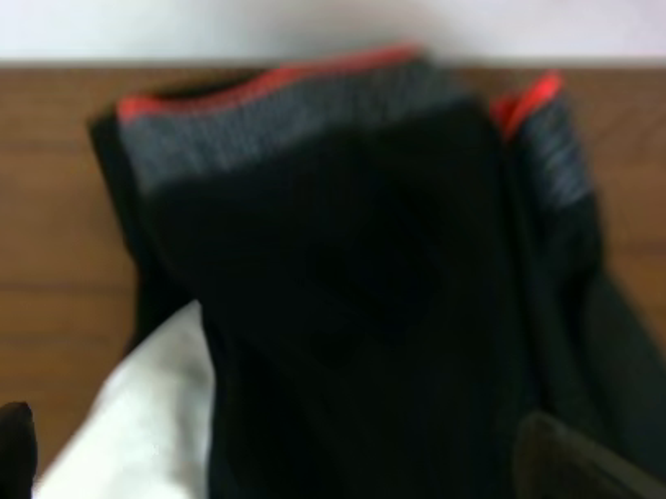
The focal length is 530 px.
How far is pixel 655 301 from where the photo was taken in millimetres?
256

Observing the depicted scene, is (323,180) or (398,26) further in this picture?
(398,26)

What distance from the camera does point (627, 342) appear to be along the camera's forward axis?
22.3cm

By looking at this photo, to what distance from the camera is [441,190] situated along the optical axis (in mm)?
213

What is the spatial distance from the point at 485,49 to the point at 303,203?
154 millimetres

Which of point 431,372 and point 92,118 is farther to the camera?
point 92,118

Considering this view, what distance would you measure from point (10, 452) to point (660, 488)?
10.0cm

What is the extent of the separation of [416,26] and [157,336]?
18.7cm

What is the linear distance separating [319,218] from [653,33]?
221 millimetres

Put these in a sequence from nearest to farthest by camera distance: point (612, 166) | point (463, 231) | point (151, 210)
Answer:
point (151, 210), point (463, 231), point (612, 166)

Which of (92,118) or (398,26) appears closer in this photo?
(92,118)

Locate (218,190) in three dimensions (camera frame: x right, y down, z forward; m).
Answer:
(-0.041, -0.021, 0.186)

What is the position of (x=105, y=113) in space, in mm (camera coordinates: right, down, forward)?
(-106, -63, 237)

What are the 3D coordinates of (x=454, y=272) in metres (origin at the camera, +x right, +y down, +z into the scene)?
(0.046, 0.009, 0.211)

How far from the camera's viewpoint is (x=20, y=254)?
0.206 metres

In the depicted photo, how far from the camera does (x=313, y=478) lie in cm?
17.1

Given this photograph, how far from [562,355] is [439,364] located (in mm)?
46

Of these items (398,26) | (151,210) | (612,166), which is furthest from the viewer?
(612,166)

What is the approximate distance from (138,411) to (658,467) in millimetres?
184

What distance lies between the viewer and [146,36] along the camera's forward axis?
0.238m

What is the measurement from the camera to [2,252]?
0.204 metres

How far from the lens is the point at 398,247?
8.12 inches

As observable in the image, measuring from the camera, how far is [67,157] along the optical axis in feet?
0.739
